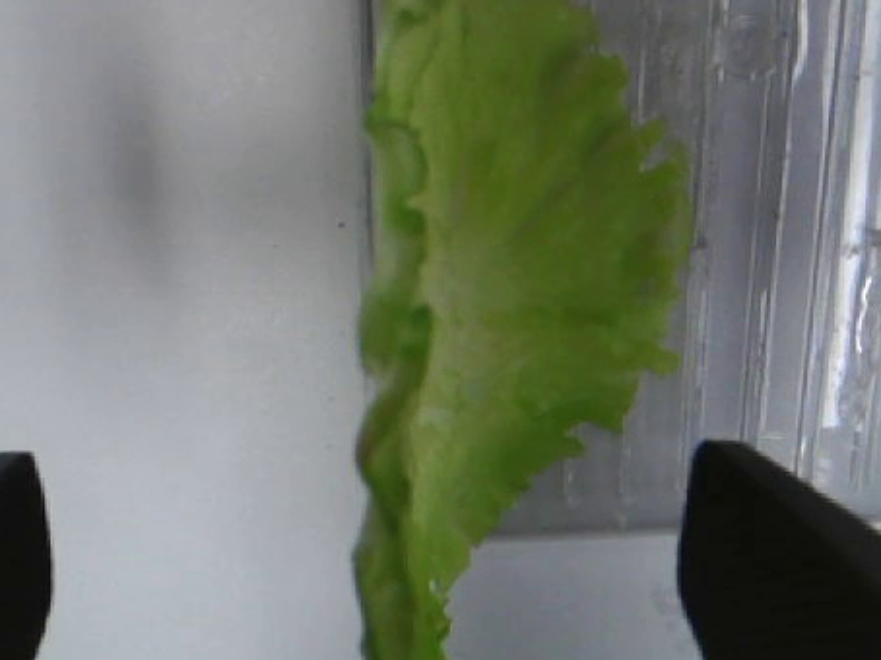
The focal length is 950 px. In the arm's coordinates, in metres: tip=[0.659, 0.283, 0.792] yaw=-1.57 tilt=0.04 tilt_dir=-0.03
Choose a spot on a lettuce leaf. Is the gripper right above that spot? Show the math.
Lettuce leaf: pixel (513, 348)
Going straight down, the gripper lands at: (357, 329)
Error right in the image ≈ 0.027 m
Error up in the image ≈ 0.003 m
Image right, in the arm's axes = (cos(yaw), sin(yaw)) = (cos(-1.57), sin(-1.57)) = (0.001, -1.000)
Image up, in the arm's axes = (-sin(yaw), cos(yaw)) = (1.000, 0.001)
Move = error right * image right + error up * image up = 0.027 * (0.001, -1.000) + 0.003 * (1.000, 0.001) = (0.003, -0.027) m
Target = tip + move = (0.659, 0.283) + (0.003, -0.027) = (0.662, 0.256) m
Distance to move = sqrt(0.003^2 + (-0.027)^2) = 0.027 m
Lined up (within 0.02 m)? 0.027 >= 0.02, so no
